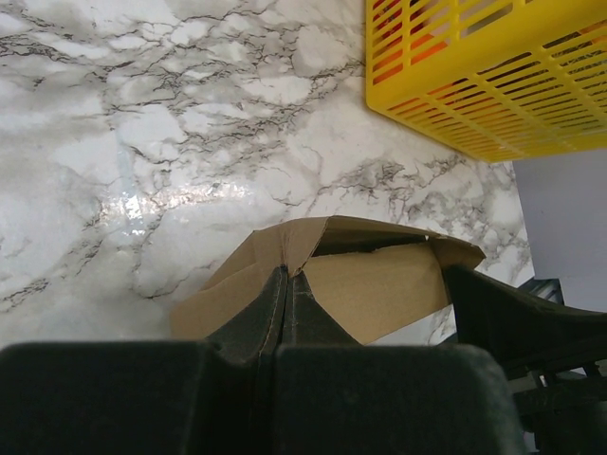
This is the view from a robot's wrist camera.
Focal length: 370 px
How far are pixel (366, 194) and pixel (496, 166) from each other (mm)? No need to be exact. Don't use digits.
three hundred six millimetres
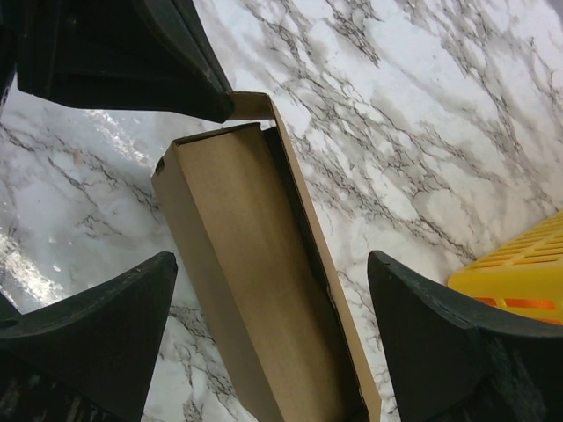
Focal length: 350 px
How far are pixel (85, 324) and pixel (484, 70) from each other (mm)? No need to be exact. Don't use digits.
four hundred eighty-four millimetres
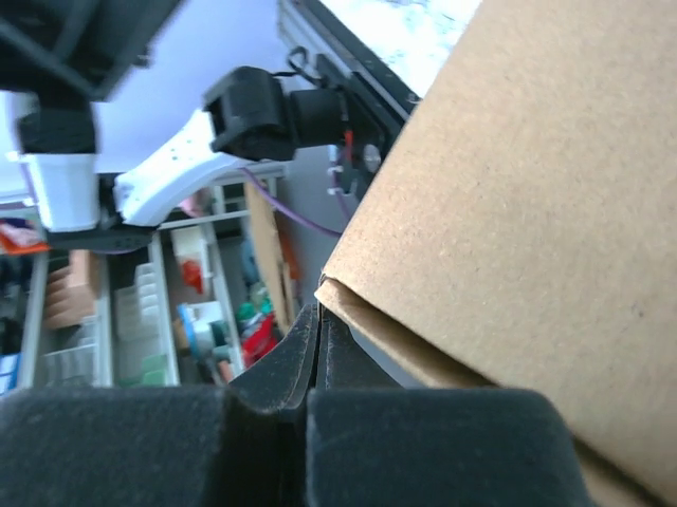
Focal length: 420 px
How far are pixel (34, 315) and pixel (237, 251) from each other (mm)? No need to be exact. Don't use digits.
one thousand one hundred sixty-five millimetres
